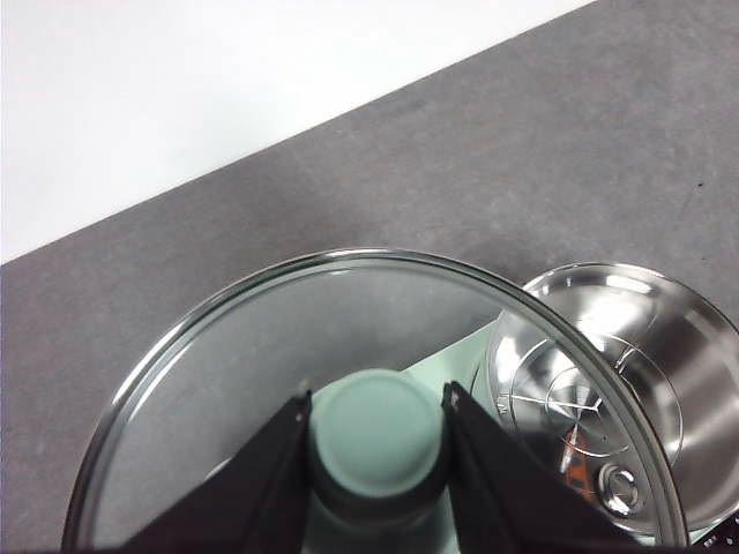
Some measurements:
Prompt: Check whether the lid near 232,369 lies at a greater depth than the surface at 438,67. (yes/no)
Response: no

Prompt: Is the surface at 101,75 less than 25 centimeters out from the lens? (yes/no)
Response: no

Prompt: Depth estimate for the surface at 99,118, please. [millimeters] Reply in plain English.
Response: In this image, the depth of the surface at 99,118 is roughly 459 millimeters.

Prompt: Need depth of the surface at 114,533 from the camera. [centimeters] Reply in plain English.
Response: The depth of the surface at 114,533 is 14.0 centimeters.

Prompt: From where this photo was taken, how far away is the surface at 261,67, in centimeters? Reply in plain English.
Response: In this image, the depth of the surface at 261,67 is roughly 50.6 centimeters.

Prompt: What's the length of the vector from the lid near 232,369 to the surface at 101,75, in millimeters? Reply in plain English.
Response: The vector from the lid near 232,369 to the surface at 101,75 has a length of 373 millimeters.

